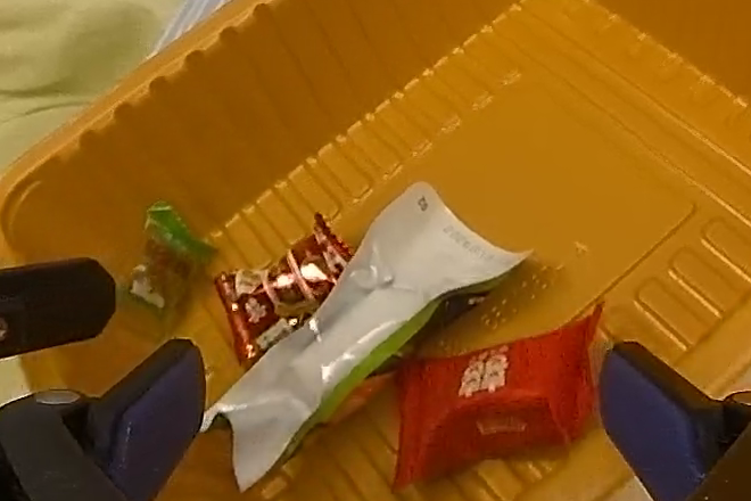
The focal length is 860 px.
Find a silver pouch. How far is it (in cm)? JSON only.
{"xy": [372, 322], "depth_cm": 24.9}
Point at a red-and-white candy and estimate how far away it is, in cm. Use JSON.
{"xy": [281, 294], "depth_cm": 27.4}
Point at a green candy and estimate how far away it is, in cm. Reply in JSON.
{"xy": [167, 265], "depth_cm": 29.2}
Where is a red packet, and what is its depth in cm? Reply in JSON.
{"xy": [497, 396], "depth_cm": 21.7}
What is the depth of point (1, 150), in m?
0.94
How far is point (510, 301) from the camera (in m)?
0.27
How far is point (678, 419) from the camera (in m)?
0.10
